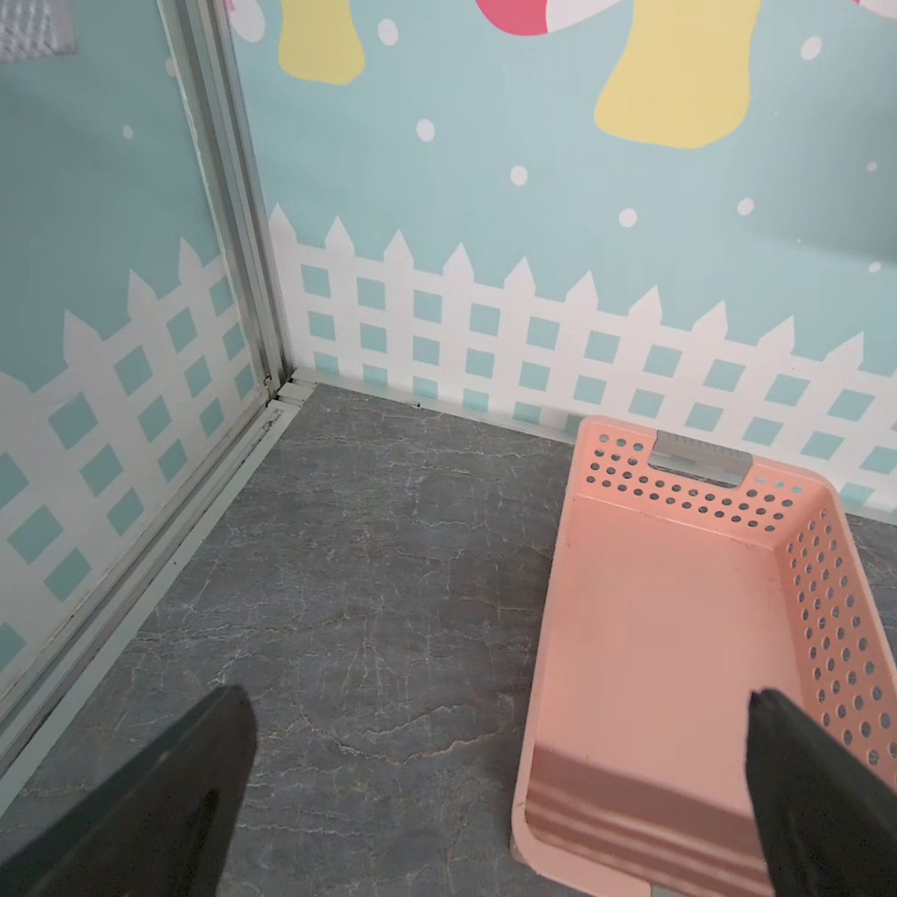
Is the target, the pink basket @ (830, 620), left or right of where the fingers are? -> right
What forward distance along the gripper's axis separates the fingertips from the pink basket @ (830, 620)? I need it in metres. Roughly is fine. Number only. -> 0.20
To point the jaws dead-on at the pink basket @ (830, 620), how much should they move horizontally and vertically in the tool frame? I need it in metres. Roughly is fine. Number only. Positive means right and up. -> 0.24, -0.19
